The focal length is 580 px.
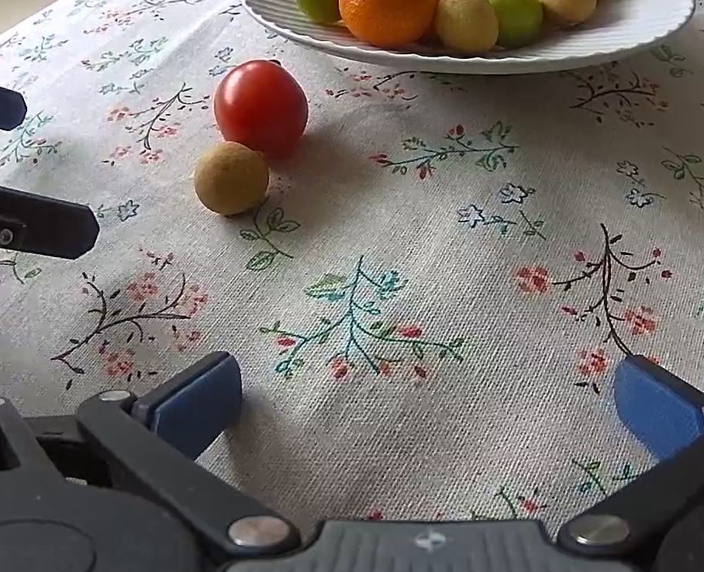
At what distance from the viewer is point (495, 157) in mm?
194

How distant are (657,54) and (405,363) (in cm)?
20.7

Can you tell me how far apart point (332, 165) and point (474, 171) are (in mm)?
50

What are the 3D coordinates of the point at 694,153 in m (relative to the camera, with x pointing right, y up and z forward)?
(0.134, 0.050, 0.194)

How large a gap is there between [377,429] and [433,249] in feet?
0.195

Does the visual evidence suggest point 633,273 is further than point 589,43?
No

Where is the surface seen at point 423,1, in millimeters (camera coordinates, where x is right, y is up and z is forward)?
(24, 104, 192)

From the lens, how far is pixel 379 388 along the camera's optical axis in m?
0.147

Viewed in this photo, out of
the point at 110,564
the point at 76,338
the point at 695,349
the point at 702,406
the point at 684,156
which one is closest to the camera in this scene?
the point at 110,564

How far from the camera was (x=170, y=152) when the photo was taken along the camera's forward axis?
220mm

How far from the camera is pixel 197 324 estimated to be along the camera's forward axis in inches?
6.58

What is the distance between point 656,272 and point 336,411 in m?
0.105

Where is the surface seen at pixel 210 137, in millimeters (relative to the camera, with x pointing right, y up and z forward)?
(-58, 59, 224)

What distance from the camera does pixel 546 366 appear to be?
0.147 metres

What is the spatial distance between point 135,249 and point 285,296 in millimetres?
60

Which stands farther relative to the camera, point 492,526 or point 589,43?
point 589,43

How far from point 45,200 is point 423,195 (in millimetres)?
121

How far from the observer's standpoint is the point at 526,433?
0.447 feet

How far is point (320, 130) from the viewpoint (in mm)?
215

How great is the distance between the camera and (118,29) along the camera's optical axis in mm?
301

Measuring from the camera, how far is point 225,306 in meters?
0.170

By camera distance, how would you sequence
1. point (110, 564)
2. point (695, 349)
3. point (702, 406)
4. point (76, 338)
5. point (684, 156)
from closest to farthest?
point (110, 564)
point (702, 406)
point (695, 349)
point (76, 338)
point (684, 156)

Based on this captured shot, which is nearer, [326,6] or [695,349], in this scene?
[695,349]
